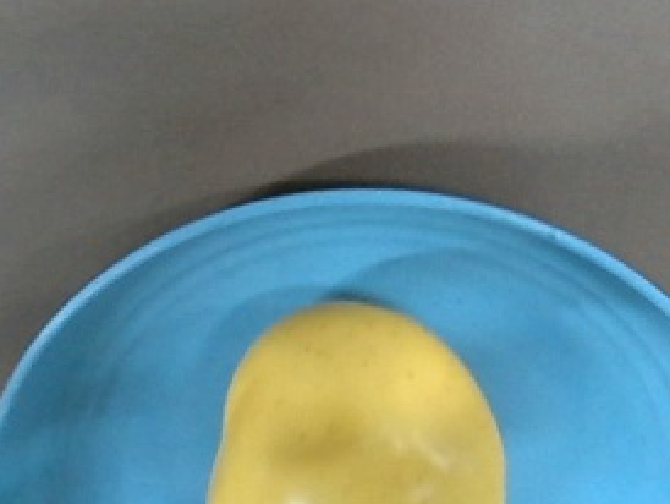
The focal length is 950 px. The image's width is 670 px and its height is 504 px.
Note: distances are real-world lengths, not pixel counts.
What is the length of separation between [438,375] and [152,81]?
0.317 feet

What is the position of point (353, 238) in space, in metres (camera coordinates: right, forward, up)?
(0.005, 0.227, 0.003)

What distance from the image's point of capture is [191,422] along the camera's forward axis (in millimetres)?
251

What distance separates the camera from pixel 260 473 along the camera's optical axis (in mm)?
202

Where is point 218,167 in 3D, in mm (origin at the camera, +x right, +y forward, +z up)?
(-28, 234, 21)

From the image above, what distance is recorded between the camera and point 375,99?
224mm

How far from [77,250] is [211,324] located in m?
0.040

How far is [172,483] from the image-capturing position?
25.8cm

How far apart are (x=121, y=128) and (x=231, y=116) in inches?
1.08

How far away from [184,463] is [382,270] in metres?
0.078

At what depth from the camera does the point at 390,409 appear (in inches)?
8.03

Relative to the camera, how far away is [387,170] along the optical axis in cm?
23.1

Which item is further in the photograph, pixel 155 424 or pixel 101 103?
pixel 155 424

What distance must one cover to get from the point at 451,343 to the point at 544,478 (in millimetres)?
47

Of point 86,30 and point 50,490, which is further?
point 50,490

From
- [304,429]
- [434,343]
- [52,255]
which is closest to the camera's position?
[304,429]

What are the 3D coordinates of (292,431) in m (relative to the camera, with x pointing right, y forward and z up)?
(-0.009, 0.202, -0.038)

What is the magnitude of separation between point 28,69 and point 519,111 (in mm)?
118

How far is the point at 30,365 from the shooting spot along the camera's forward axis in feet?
0.763

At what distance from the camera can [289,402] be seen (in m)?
0.205

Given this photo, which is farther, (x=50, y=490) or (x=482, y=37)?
(x=50, y=490)

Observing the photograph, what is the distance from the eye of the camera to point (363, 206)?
0.222 m

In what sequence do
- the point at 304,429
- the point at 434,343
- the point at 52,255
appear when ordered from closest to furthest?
the point at 304,429, the point at 434,343, the point at 52,255
